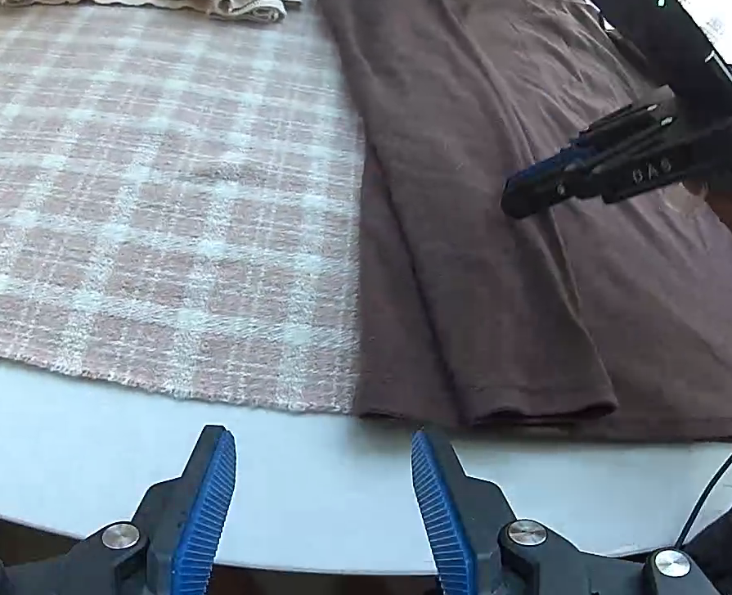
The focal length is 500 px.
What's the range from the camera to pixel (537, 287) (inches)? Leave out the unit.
10.3
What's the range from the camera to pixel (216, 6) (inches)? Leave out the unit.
11.9
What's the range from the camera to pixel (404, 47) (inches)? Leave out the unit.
13.5
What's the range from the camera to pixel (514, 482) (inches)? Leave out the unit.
8.8
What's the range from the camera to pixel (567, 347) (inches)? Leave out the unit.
9.7
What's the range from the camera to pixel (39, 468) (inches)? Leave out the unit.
6.3
